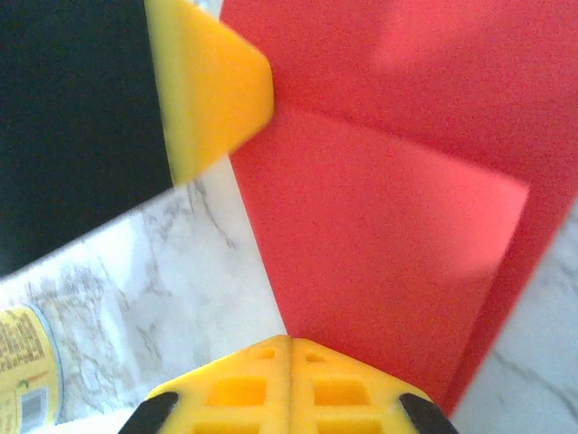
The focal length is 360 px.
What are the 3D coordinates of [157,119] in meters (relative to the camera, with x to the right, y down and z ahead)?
(-0.023, -0.017, 0.062)

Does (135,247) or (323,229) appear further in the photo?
(135,247)

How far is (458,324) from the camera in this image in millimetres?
70

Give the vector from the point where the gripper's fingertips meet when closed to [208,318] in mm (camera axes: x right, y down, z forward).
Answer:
(-27, -4, 24)

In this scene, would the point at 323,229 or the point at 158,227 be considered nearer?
the point at 323,229

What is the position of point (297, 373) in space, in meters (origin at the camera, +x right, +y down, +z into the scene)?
(0.002, 0.031, 0.070)

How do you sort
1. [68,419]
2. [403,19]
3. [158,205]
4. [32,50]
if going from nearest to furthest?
1. [32,50]
2. [403,19]
3. [158,205]
4. [68,419]

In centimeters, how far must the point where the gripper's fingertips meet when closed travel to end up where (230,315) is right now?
2.6

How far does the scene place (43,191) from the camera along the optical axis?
57mm

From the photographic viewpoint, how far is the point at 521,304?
0.211 ft

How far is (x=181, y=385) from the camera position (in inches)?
2.61

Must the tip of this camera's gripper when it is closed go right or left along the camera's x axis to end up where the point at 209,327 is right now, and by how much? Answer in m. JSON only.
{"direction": "left", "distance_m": 0.027}

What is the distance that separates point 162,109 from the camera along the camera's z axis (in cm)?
6.2

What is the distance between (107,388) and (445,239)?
166 mm

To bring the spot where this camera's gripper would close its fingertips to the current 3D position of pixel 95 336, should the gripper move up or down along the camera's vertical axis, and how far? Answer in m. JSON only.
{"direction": "down", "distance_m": 0.019}

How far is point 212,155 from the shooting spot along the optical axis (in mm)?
72

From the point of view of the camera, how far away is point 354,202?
0.082m

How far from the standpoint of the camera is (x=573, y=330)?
0.060 meters

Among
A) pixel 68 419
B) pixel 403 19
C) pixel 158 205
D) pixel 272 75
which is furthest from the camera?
pixel 68 419

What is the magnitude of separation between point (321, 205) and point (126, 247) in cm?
9.4

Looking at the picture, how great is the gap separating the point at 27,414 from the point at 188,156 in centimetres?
19.6

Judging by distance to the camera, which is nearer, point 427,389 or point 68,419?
point 427,389

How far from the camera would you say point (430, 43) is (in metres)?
0.070

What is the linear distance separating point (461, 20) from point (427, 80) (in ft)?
0.037

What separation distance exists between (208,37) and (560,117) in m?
0.063

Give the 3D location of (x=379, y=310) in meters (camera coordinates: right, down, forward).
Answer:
(0.021, 0.020, 0.080)
